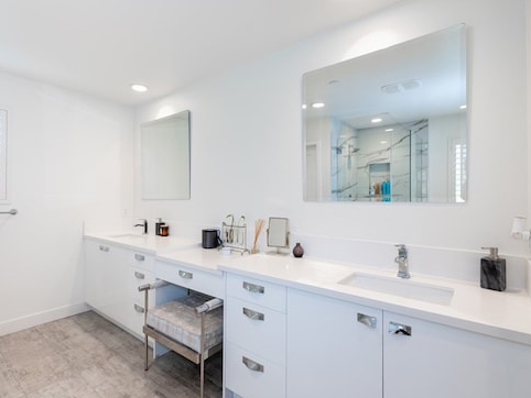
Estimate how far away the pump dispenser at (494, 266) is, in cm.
127.7
